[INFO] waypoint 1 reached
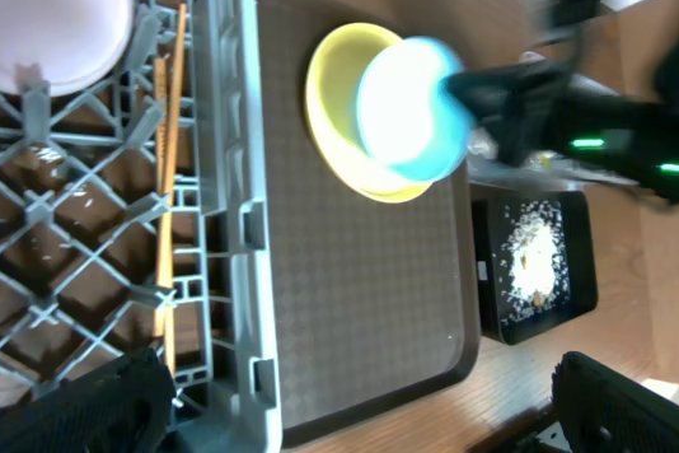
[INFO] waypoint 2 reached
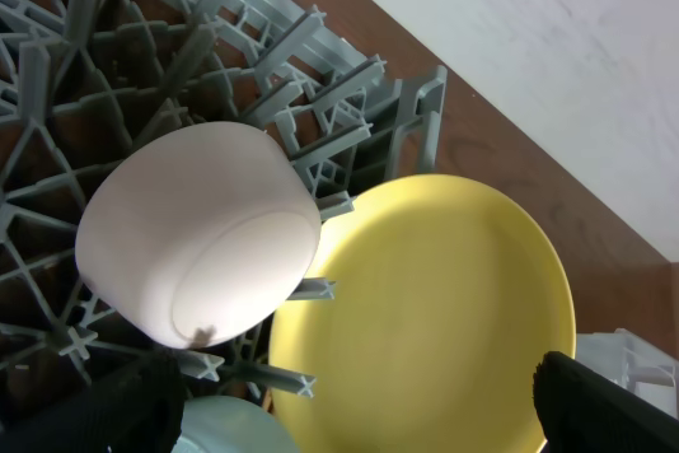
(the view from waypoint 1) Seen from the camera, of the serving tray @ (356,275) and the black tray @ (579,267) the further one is the black tray.
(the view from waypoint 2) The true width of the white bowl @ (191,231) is 10.1 centimetres.
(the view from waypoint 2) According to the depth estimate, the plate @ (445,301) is 24.5 centimetres from the camera.
